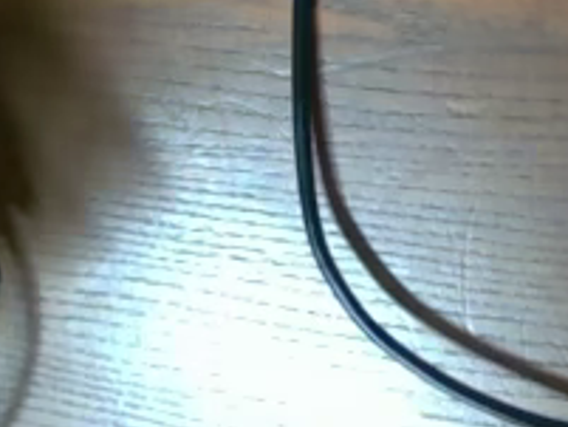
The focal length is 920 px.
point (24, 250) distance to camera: 285 millimeters
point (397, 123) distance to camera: 246 millimeters
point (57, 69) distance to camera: 262 millimeters
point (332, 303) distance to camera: 268 millimeters
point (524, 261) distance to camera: 251 millimeters
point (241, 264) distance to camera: 270 millimeters
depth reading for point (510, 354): 261 millimeters
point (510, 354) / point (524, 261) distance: 28 millimeters
